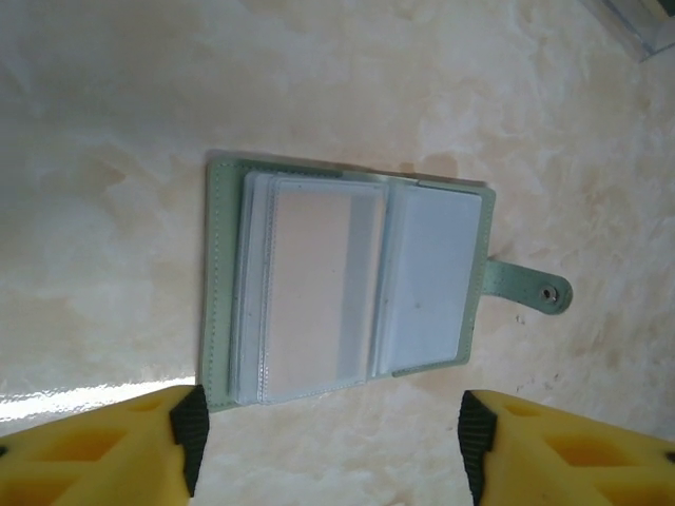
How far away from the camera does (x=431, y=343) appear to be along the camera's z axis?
0.228 meters

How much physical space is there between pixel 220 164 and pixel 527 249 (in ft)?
0.669

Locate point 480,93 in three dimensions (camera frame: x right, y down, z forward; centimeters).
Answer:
(8.0, -8.7, 22.0)

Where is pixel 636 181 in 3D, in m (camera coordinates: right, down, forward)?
(0.241, -0.059, 0.323)

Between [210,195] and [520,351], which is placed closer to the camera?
[210,195]

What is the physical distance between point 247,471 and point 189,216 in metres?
0.121

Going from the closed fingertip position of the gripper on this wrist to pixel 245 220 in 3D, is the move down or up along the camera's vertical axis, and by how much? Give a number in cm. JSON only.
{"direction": "up", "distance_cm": 4.8}

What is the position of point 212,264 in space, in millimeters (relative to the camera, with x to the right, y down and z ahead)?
(-46, 3, 163)

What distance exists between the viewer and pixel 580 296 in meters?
0.312

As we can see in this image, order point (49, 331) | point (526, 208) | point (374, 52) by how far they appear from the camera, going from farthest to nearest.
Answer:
point (526, 208)
point (374, 52)
point (49, 331)

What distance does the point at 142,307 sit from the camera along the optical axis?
15.4 centimetres

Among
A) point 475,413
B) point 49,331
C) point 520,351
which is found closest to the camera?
point 475,413

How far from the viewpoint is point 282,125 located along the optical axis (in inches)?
6.61

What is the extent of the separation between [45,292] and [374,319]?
0.442 feet

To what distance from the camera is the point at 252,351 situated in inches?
6.79

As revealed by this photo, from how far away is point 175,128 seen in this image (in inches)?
5.81

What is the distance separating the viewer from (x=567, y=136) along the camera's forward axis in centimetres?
26.6

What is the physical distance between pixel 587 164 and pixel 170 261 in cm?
27.9

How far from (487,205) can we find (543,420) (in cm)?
18.2

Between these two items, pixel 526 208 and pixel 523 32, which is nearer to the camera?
pixel 523 32

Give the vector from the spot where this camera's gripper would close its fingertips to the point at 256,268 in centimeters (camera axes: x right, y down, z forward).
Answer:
(-3.0, -3.0, 7.3)

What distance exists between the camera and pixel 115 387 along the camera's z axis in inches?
6.07

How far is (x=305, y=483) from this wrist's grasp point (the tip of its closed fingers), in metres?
0.142

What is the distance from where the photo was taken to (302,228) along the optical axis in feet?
0.563

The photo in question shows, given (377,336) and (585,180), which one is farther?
(585,180)

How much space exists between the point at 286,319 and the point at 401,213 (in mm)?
74

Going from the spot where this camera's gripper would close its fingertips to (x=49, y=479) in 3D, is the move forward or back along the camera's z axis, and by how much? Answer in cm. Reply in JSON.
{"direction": "back", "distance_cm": 3.6}
